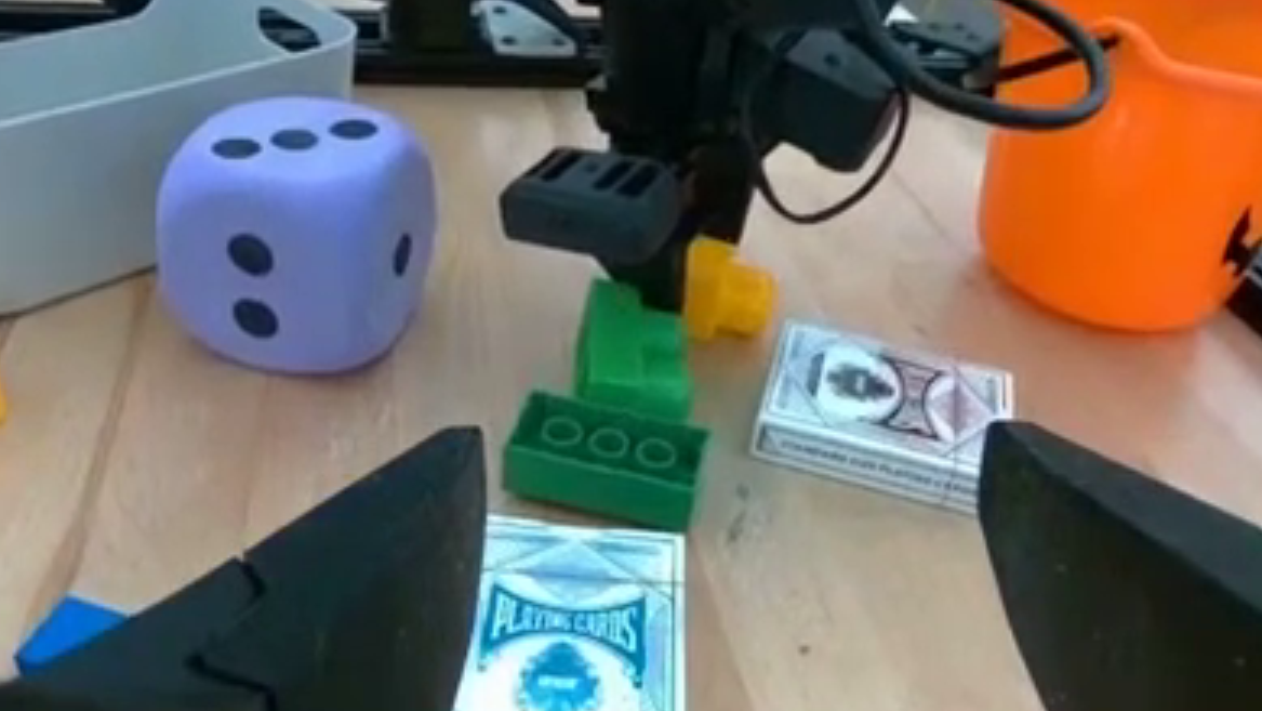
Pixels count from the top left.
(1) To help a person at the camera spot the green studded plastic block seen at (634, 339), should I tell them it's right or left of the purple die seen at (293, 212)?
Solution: Right
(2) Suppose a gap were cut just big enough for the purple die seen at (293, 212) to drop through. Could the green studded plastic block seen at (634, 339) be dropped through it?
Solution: Yes
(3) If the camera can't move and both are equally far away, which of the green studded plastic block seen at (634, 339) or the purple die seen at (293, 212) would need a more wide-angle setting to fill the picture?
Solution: The purple die
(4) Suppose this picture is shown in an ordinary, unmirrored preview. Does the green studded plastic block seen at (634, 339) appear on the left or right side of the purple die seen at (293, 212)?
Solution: Right
